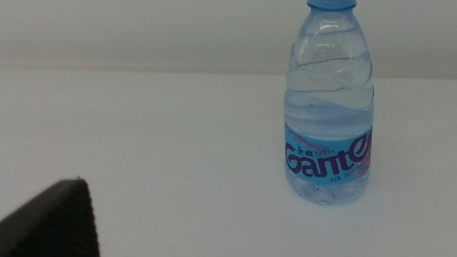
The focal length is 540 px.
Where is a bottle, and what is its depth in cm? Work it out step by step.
Position in the image: (332, 90)
Edges: (286, 90), (373, 90)
Apparent span = 373 − 286 = 87 px
Real span ≈ 5.9 cm
Distance from the camera = focal length × real span / apparent span = 540 × 5.9 / 87 = 36.6 cm
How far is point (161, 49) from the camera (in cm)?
66.2
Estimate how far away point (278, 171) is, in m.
0.44
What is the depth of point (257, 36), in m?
0.65
